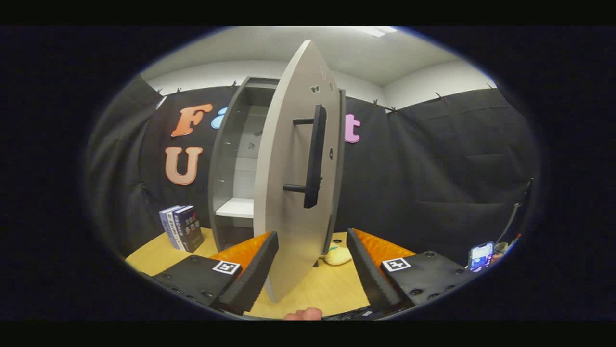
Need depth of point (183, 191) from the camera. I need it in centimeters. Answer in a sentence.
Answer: In camera coordinates, point (183, 191) has a depth of 76.5 centimeters.
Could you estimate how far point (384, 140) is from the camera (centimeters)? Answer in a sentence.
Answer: The z-distance from the camera to point (384, 140) is 107.3 centimeters.
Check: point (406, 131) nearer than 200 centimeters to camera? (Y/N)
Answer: Y.
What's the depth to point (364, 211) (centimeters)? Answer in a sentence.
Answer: Relative to the camera, point (364, 211) sits at a depth of 102.5 centimeters.
